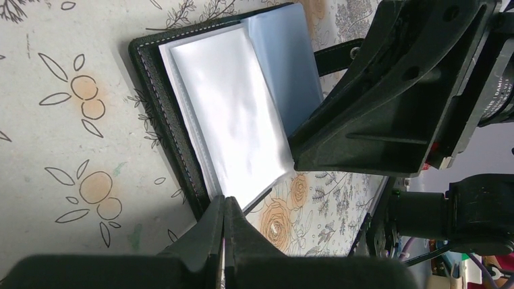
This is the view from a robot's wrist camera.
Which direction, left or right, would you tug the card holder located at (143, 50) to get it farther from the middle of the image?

Left

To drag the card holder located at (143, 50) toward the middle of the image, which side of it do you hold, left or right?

Right

